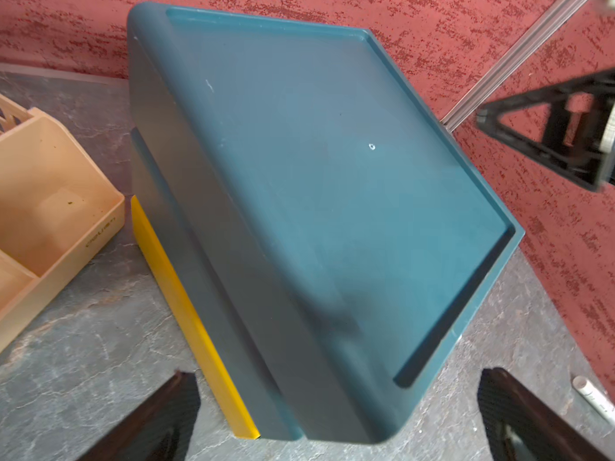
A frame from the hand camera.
lateral correction for the yellow strip at pixel [238, 417]: left
gripper advance needed to reach the yellow strip at pixel [238, 417]: 3.0 inches
